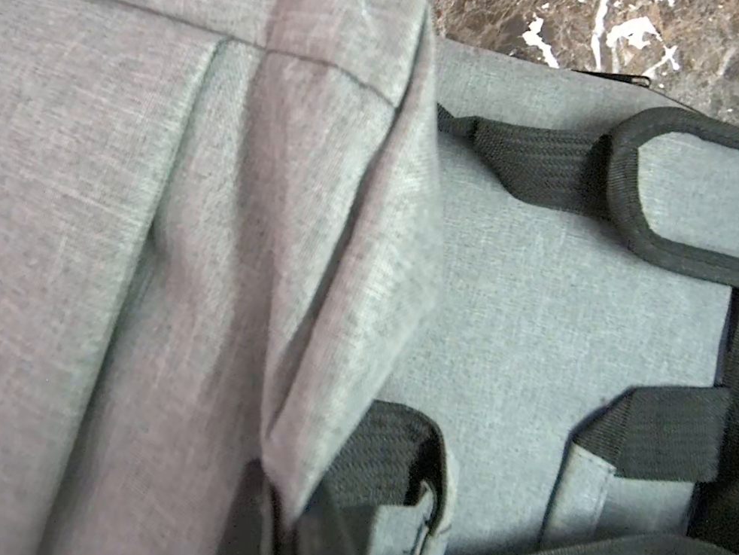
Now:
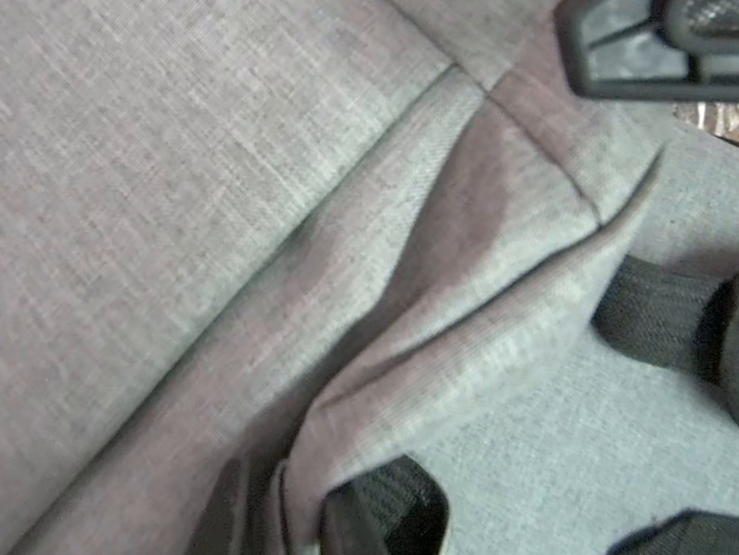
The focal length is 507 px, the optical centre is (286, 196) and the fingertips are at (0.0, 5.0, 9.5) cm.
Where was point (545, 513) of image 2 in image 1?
[507, 411]
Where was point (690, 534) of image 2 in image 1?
[635, 406]
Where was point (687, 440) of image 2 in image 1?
[618, 330]
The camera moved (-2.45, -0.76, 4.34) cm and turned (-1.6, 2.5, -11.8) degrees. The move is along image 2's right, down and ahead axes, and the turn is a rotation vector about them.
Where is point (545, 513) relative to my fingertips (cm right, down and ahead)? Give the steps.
In image 1: (507, 411)
Lens distortion: small
With the camera's turn undone = (507, 411) rotated by (1.6, -2.5, 11.8) degrees = (433, 428)
Disparity in x = 433 − 545 = -112 px
Pixels from centre = 433 − 286 = 147 px
Depth = (focal length × move right − pixels from centre × move ahead) ÷ disparity = (507 × (-2.45) − 147 × 4.34) ÷ (-112) = (-1242.15 − 637.98) ÷ (-112) = -1880.13 ÷ (-112) = 16.8 cm
Right of the camera ≈ 8.6 cm
Down from the camera ≈ 9.9 cm
Offset = (right, down, depth) − fingertips = (8.6, 9.9, 16.8) − (0.0, 5.0, 9.5) = (8.6, 4.9, 7.3) cm
If I closed now, would that point be between the fingertips? no
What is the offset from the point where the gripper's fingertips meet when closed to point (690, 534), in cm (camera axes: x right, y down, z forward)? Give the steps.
In image 1: (635, 406)
Lens distortion: small
With the camera's turn undone = (635, 406) rotated by (1.6, -2.5, 11.8) degrees = (553, 446)
Disparity in x = 553 − 690 = -137 px
Pixels from centre = 553 − 286 = 267 px
Depth = (focal length × move right − pixels from centre × move ahead) ÷ disparity = (507 × (-2.45) − 267 × 4.34) ÷ (-137) = (-1242.15 − 1158.78) ÷ (-137) = -2400.93 ÷ (-137) = 17.5 cm
Right of the camera ≈ 14.0 cm
Down from the camera ≈ 11.0 cm
Offset = (right, down, depth) − fingertips = (14.0, 11.0, 17.5) − (0.0, 5.0, 9.5) = (14.0, 6.0, 8.0) cm
If I closed now, would that point be between the fingertips? no
